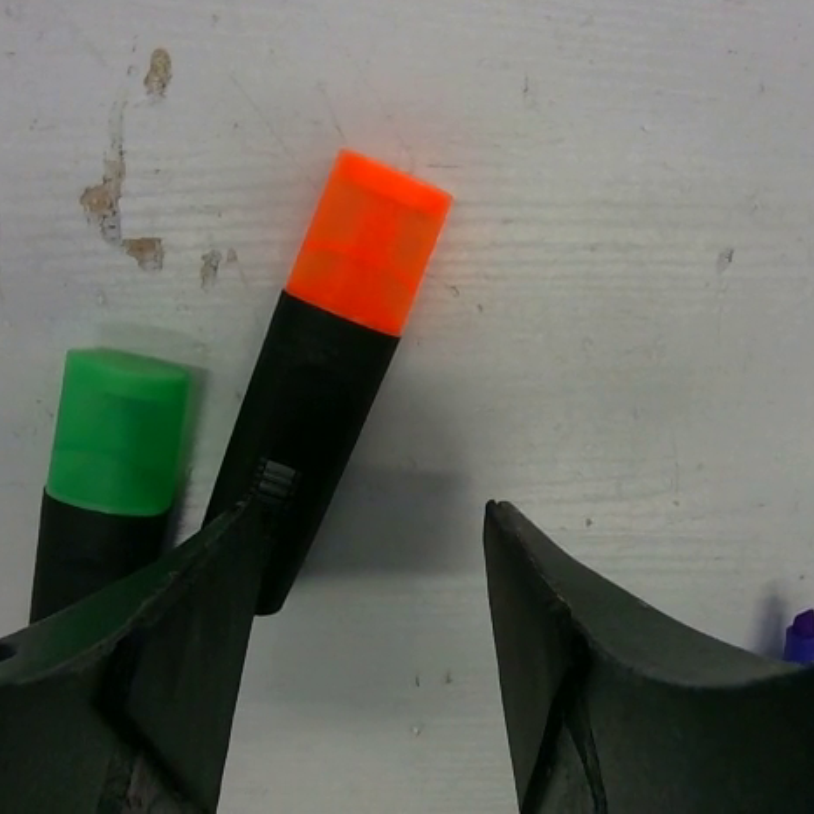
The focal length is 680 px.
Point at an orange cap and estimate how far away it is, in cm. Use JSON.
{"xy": [371, 236], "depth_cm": 14.0}
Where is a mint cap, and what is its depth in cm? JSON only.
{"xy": [123, 402], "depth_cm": 14.3}
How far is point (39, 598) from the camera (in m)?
0.152
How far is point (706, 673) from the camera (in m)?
0.064
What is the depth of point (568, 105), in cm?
15.2
